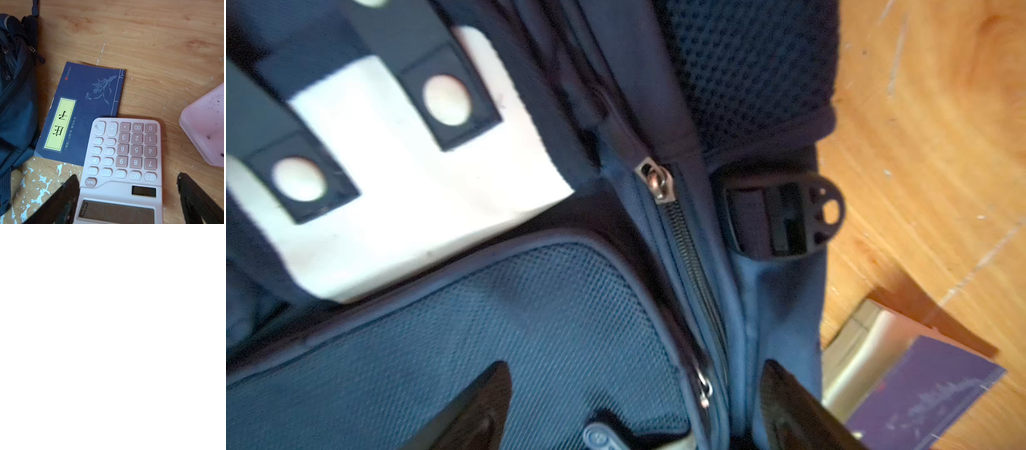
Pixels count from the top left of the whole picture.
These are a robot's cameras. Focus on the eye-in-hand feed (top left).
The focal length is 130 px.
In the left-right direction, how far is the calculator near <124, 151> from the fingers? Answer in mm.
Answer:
Left: 5 millimetres.
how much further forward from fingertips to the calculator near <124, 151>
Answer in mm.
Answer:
88 millimetres.
